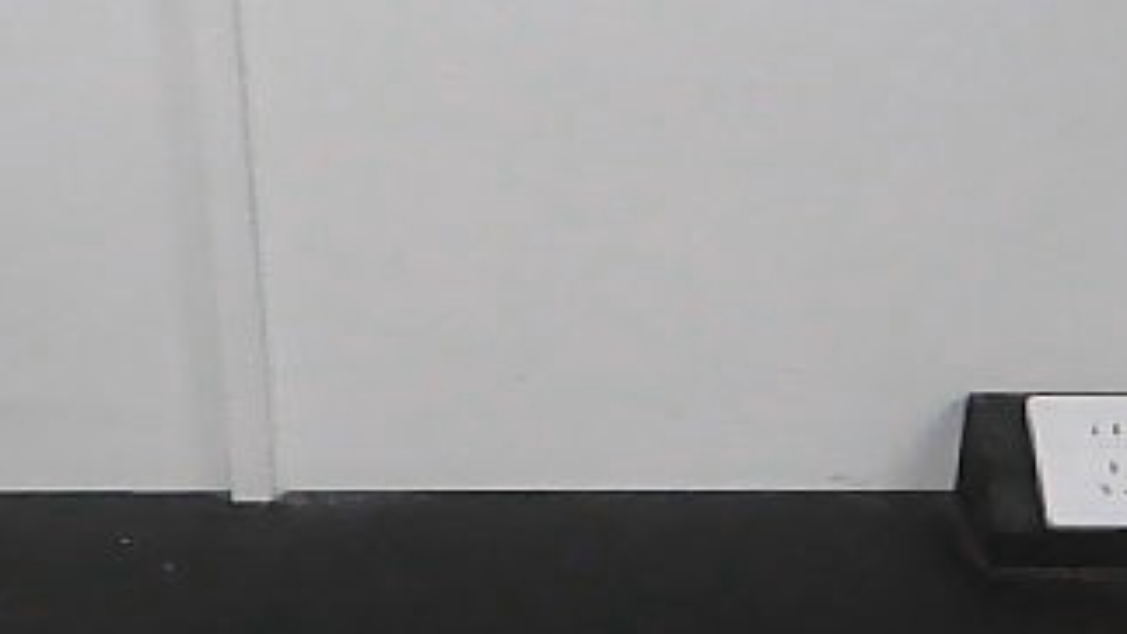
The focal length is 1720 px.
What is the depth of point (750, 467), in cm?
106.3
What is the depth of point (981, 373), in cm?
103.2
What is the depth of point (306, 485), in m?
1.069
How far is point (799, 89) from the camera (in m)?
0.959
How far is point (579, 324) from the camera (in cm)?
102.8
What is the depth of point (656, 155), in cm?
98.0
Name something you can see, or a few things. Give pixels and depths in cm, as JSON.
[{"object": "black white power socket", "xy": [1041, 478], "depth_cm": 98.9}]
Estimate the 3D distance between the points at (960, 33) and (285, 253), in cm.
40.2
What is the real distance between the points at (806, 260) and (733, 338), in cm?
6.4
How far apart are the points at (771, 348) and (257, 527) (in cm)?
32.6
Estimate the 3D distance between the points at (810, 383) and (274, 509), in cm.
33.3
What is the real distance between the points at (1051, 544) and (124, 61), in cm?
59.0
